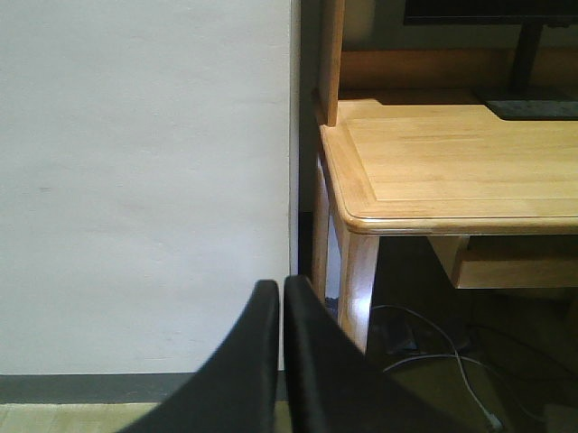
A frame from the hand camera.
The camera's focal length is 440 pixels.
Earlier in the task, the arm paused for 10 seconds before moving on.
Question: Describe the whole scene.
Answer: A plain pale wall fills the left side, with a dark strip along its base. On the right is a light wooden desk with a dark stand on top and loose cables on the floor beneath it. A dark gripper reaches in from the bottom edge.

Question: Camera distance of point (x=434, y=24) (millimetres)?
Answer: 751 mm or so.

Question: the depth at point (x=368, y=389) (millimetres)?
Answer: Estimated at 69 mm.

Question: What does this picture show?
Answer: It shows a dark gripper in front of a pale wall and a wooden desk with cables underneath.

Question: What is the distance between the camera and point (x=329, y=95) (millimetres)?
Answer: Its depth is about 739 mm.

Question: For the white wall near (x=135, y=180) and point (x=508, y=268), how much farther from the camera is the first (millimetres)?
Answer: Roughly 253 mm.

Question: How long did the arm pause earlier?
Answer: 10 seconds

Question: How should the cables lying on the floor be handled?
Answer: Lift them gently and avoid pulling on them, since they may be plugged in.

